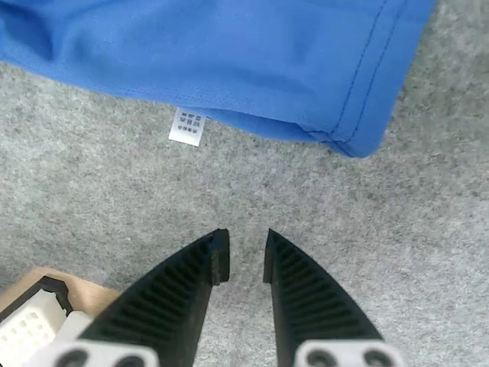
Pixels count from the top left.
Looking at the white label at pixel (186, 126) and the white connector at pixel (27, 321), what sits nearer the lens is the white label.
